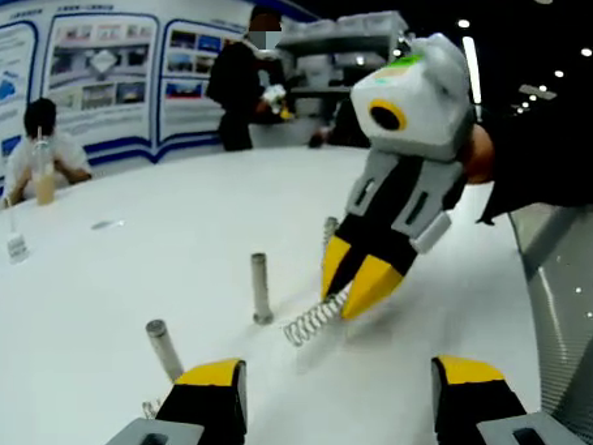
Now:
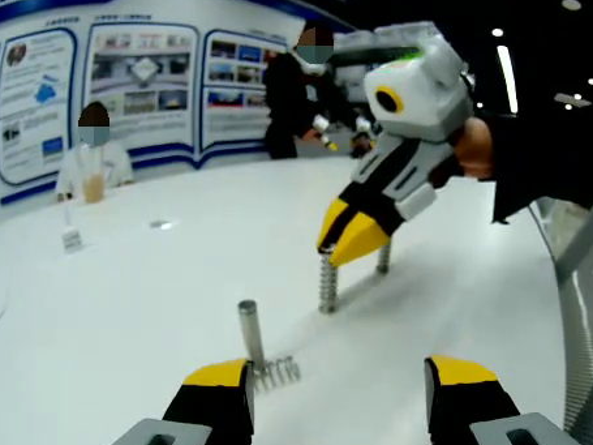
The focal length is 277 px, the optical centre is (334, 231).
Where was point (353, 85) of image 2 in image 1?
[314, 74]
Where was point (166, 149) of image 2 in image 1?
[123, 144]
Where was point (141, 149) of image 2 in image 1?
[97, 145]
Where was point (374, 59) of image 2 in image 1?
[336, 49]
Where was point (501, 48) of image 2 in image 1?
[466, 40]
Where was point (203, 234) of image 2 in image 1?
[145, 234]
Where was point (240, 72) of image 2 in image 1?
[199, 62]
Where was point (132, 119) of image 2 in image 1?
[89, 114]
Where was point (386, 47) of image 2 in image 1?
[349, 37]
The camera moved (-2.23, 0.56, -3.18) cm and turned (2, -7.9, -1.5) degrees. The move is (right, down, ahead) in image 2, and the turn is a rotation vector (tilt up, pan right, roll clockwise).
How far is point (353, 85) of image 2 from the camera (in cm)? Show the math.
Match in image 1: (314, 74)
Lens distortion: too large to triangulate
Depth ≈ 297.0 cm
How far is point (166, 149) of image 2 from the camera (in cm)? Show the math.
Match in image 1: (123, 144)
Lens distortion: too large to triangulate
Depth ≈ 187.5 cm
